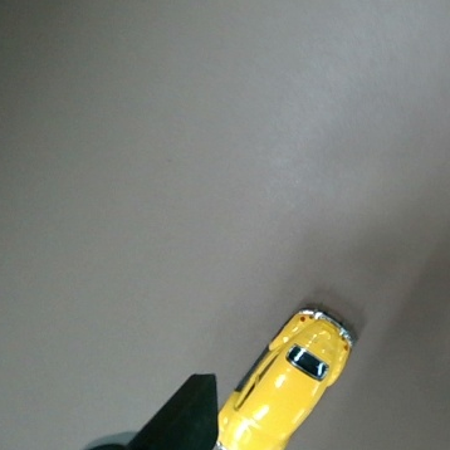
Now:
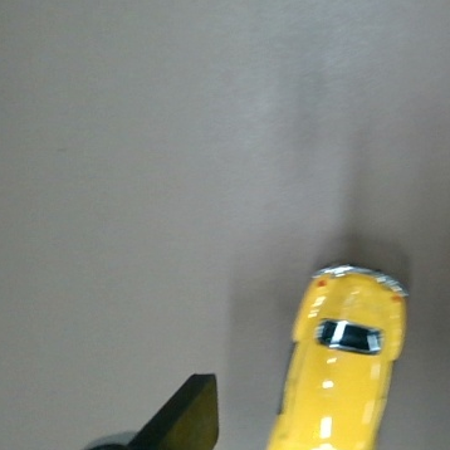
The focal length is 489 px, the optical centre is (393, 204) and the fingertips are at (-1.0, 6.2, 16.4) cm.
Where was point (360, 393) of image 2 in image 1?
[297, 400]
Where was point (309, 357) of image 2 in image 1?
[275, 364]
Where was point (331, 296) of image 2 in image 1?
[305, 330]
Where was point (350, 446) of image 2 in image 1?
[274, 432]
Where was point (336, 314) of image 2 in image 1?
[303, 344]
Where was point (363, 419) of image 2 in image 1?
[293, 419]
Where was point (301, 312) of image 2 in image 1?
[281, 332]
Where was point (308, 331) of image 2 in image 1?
[281, 347]
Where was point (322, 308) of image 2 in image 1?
[296, 336]
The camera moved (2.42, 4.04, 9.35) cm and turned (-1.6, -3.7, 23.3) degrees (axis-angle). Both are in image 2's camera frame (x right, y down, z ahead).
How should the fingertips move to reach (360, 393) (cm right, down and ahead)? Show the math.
In image 1: (297, 400)
Lens distortion: small
With the camera's turn undone = (297, 400) rotated by (1.6, 3.7, -23.3) degrees = (410, 399)
Disparity in x = 410 - 360 = 50 px
Pixels from centre = 410 - 393 = 17 px
Depth = (focal length * move right - pixels from centre * move ahead) / disparity = (489 * 2.42 - 17 * 9.35) / 50 = (1183.38 - 158.95) / 50 = 1024.43 / 50 = 20.5 cm
Right of the camera = (x - centre x) * depth / focal length = (360 - 393) * 20.5 / 489 = -1.4 cm
Down from the camera = (y - centre y) * depth / focal length = (393 - 204) * 20.5 / 489 = 7.9 cm
Offset = (right, down, depth) - fingertips = (-1.4, 7.9, 20.5) - (-1.0, 6.2, 16.4) = (-0.4, 1.7, 4.1) cm
Between the fingers? no
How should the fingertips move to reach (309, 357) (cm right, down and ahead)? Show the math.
In image 1: (275, 364)
Lens distortion: small
With the camera's turn undone = (275, 364) rotated by (1.6, 3.7, -23.3) degrees = (376, 375)
Disparity in x = 376 - 309 = 67 px
Pixels from centre = 376 - 393 = -17 px
Depth = (focal length * move right - pixels from centre * move ahead) / disparity = (489 * 2.42 - (-17) * 9.35) / 67 = (1183.38 - (-158.95)) / 67 = 1342.33 / 67 = 20.0 cm
Right of the camera = (x - centre x) * depth / focal length = (309 - 393) * 20.0 / 489 = -3.4 cm
Down from the camera = (y - centre y) * depth / focal length = (357 - 204) * 20.0 / 489 = 6.3 cm
Offset = (right, down, depth) - fingertips = (-3.4, 6.3, 20.0) - (-1.0, 6.2, 16.4) = (-2.4, 0.1, 3.6) cm
Between the fingers? no
